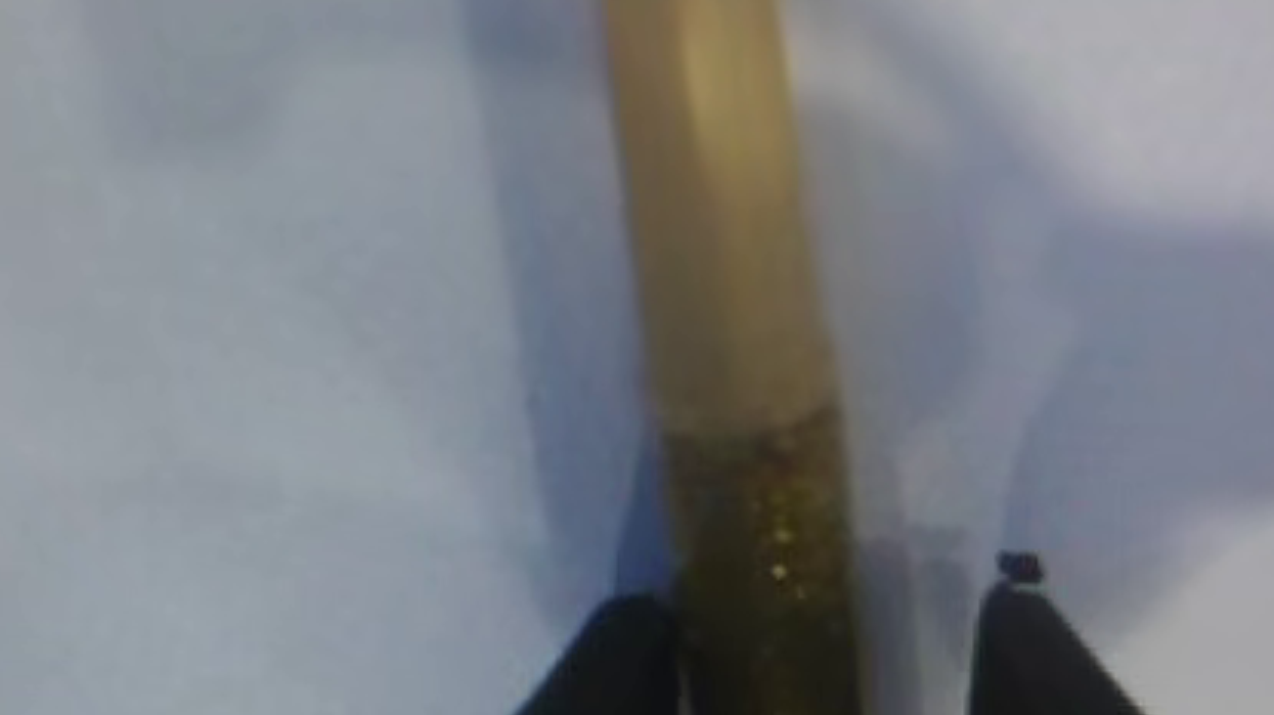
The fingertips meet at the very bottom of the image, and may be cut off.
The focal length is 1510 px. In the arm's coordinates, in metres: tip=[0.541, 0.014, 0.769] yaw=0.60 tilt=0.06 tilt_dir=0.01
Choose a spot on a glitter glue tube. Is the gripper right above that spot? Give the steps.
Glitter glue tube: pixel (726, 283)
Spot straight below the gripper: (828, 699)
Gap right in the picture ≈ -0.008 m
Gap up in the picture ≈ 0.037 m
Picture right, in the arm's axes = (cos(yaw), sin(yaw)) = (cos(0.60), sin(0.60)) = (0.825, 0.565)
Picture up, in the arm's axes = (-sin(yaw), cos(yaw)) = (-0.565, 0.825)
Move = gap right * picture right + gap up * picture up = -0.008 * (0.825, 0.565) + 0.037 * (-0.565, 0.825) = (-0.028, 0.026) m
Target = tip + move = (0.541, 0.014) + (-0.028, 0.026) = (0.513, 0.040) m
Distance to move = sqrt((-0.028)^2 + 0.026^2) = 0.038 m
Lined up (within 0.02 m)? 0.038 >= 0.02, so no
